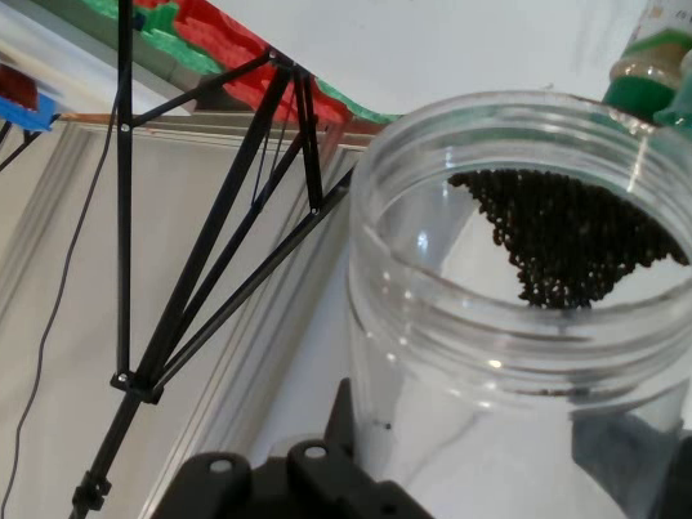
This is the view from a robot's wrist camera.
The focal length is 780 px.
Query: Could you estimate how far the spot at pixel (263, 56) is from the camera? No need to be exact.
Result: I'd say 948 millimeters.
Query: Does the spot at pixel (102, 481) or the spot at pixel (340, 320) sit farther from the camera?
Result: It's the spot at pixel (340, 320).
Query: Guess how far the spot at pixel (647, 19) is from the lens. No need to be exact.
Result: It's 352 millimeters away.
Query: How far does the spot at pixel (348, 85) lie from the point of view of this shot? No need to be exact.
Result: It's about 801 millimeters away.
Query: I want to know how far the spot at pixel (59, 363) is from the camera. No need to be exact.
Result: Close to 2067 millimeters.
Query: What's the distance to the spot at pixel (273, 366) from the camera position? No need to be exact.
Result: Maybe 1160 millimeters.
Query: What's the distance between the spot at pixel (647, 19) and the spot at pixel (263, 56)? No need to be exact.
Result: It comes to 655 millimeters.
